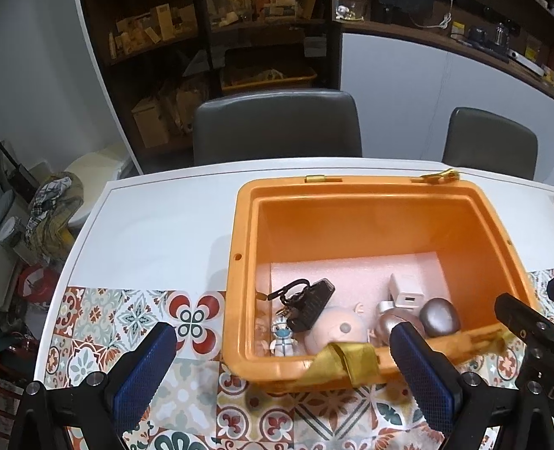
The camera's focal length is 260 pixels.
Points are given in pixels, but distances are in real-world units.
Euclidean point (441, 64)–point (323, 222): 0.848 metres
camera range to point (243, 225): 0.235 metres
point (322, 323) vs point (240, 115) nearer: point (322, 323)
